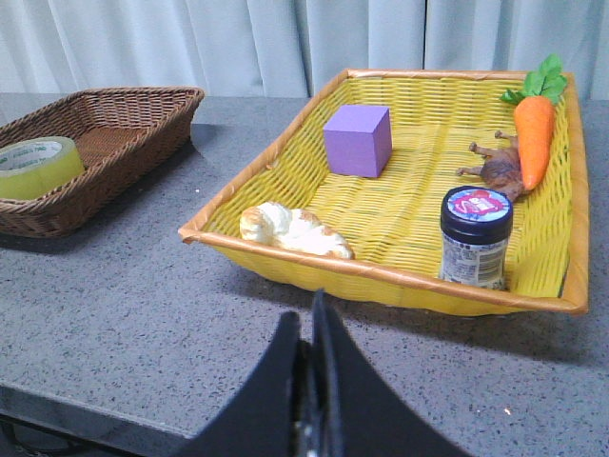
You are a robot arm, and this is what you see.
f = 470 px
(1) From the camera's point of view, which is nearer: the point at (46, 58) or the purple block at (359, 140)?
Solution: The purple block at (359, 140) is closest.
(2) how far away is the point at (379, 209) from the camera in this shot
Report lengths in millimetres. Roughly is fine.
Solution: Approximately 483 mm.
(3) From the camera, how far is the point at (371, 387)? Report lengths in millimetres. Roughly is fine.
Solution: 78 mm from the camera.
